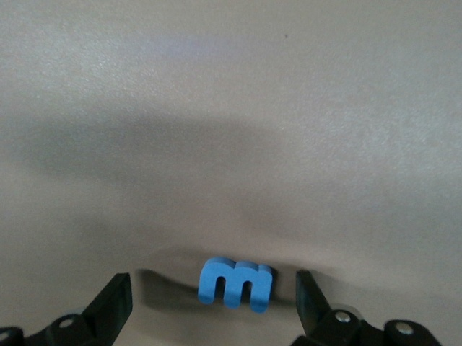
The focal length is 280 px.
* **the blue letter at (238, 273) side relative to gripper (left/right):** right
